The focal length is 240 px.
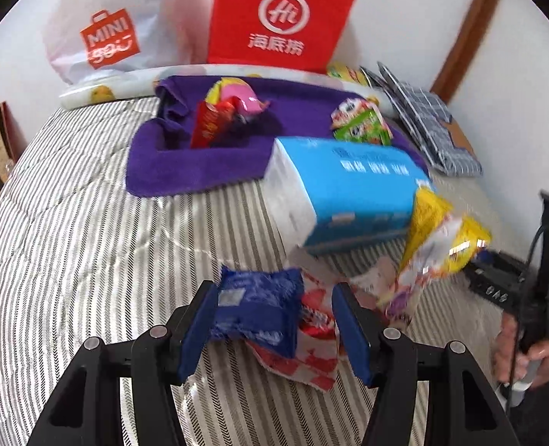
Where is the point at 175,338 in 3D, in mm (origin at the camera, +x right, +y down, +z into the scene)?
(-34, 40, 70)

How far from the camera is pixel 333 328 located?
12.0 centimetres

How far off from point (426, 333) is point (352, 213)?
133mm

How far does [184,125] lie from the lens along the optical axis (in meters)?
0.254

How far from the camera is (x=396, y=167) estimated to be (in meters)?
0.190

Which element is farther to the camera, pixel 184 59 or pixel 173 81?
pixel 184 59

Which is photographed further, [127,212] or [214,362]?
[127,212]

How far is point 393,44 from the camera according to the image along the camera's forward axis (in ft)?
1.441

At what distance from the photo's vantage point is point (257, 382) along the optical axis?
120 mm

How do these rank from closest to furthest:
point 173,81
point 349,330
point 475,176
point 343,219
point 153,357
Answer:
point 153,357
point 349,330
point 343,219
point 173,81
point 475,176

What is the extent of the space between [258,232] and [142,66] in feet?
1.082

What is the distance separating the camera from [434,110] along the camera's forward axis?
1.547ft

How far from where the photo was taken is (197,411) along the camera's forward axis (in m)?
0.100

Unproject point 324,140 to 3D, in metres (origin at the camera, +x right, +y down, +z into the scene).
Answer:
(0.042, -0.070, 0.190)

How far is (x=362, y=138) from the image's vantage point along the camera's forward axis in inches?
11.07

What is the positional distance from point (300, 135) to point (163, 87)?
0.201m

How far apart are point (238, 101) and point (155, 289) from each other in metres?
0.187

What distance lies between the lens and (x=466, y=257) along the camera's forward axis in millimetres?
125

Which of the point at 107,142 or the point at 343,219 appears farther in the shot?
the point at 107,142

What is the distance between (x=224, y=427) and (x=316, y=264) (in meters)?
0.120

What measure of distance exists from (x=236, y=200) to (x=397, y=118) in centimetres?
45.7

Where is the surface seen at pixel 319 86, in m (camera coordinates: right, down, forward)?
(0.078, -0.238, 0.361)

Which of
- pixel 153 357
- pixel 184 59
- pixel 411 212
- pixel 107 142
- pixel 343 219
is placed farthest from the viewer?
pixel 184 59
